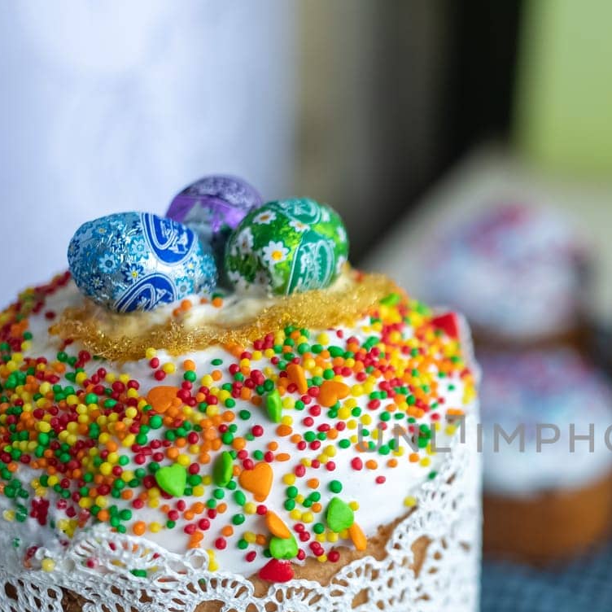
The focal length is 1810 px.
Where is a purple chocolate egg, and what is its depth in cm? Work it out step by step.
Position in the image: (214, 207)
Opposite edges: (172, 219), (261, 194)
Span in the image = √((261 − 172)² + (219 − 194)²) = 92 px
True span ≈ 2.1 cm
Depth = focal length × true span ÷ span in the image = 1810 × 2.1 ÷ 92 = 41.3 cm
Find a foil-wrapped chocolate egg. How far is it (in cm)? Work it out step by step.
Position in the image: (138, 262)
Opposite edges: (67, 255), (216, 268)
Span in the image = √((216 − 67)² + (268 − 255)²) = 150 px
True span ≈ 3.2 cm
Depth = focal length × true span ÷ span in the image = 1810 × 3.2 ÷ 150 = 38.6 cm
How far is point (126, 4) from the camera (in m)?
0.56
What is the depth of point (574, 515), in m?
0.62
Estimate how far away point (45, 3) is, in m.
0.52
